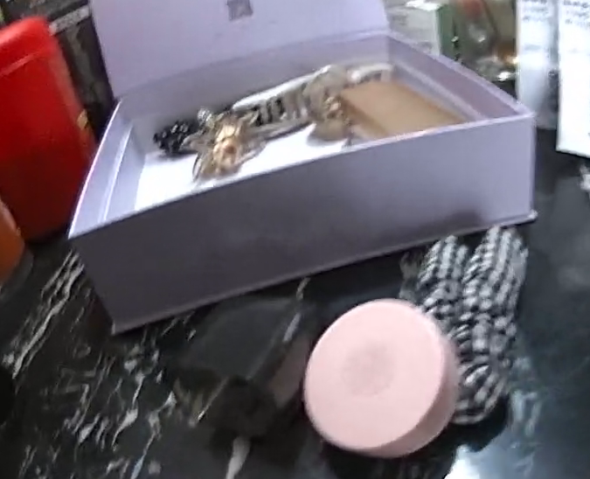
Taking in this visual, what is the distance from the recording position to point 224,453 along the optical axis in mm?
185

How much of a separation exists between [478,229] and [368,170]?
70 millimetres

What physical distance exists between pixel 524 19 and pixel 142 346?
31.2 centimetres

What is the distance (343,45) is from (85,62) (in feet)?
0.69

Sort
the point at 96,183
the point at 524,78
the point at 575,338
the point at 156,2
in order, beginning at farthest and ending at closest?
1. the point at 156,2
2. the point at 524,78
3. the point at 96,183
4. the point at 575,338

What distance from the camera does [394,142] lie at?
235mm

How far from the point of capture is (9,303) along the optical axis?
313mm

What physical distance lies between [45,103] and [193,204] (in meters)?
0.18

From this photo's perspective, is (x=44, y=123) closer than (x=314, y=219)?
No

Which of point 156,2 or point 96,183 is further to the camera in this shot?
point 156,2

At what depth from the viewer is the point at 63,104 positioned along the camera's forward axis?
1.144ft

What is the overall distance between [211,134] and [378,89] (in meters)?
0.12

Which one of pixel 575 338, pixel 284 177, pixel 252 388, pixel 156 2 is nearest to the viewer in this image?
pixel 252 388

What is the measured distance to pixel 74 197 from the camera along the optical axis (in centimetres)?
36.9

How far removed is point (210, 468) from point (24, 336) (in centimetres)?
16.1

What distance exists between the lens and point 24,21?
1.074ft

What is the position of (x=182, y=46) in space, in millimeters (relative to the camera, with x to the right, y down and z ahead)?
(-90, -159, 410)

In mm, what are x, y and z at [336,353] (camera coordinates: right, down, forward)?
(14, 38, 175)

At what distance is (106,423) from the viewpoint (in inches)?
8.28

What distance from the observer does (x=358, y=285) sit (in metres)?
0.25

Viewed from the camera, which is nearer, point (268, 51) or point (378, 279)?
point (378, 279)

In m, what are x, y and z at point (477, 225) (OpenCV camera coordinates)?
(0.091, -0.010, 0.263)

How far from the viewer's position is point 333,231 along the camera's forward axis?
0.827 ft
